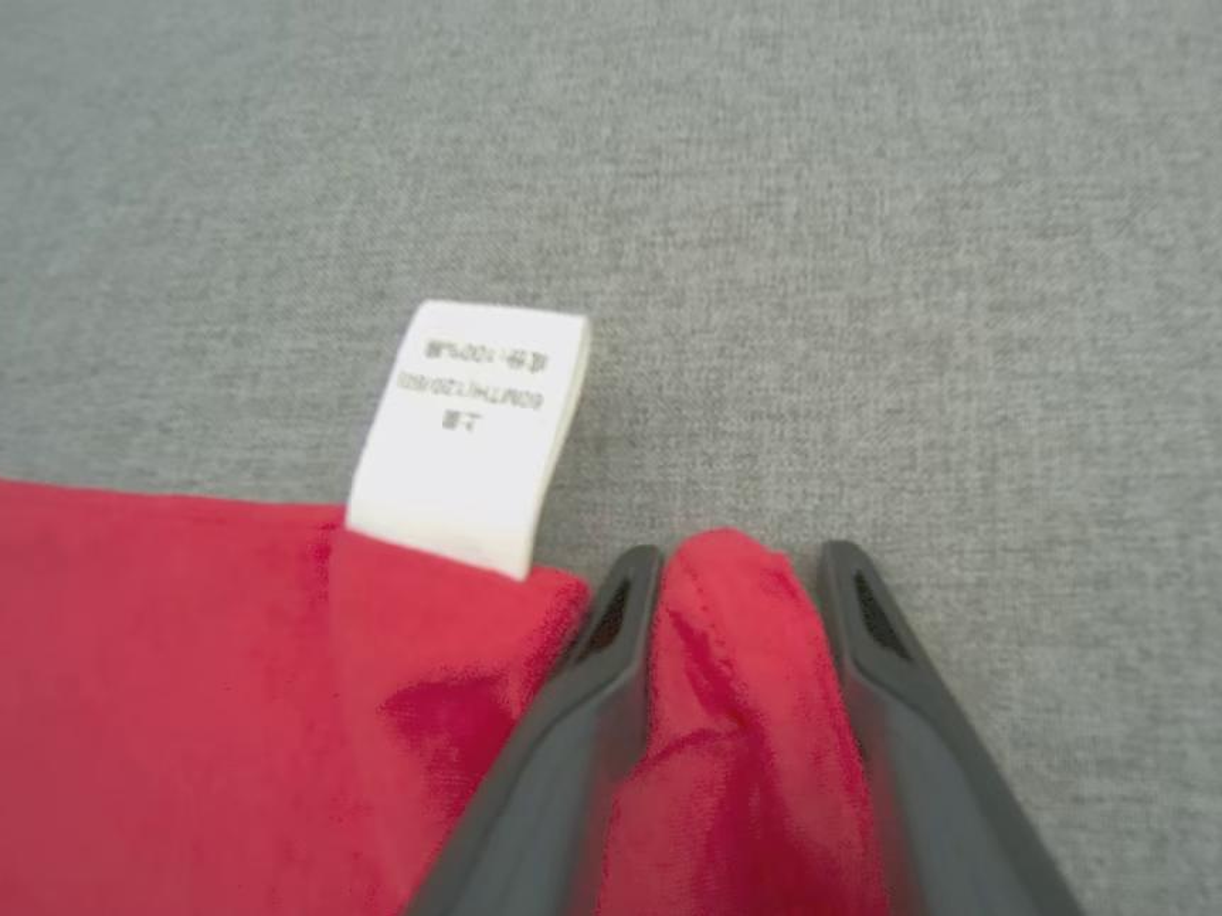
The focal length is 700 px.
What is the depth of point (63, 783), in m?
0.104
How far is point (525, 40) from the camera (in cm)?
14.2
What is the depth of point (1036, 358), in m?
0.103
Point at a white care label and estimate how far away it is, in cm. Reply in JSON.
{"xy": [465, 434], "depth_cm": 8.8}
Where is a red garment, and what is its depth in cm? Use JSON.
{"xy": [91, 709], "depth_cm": 10.7}
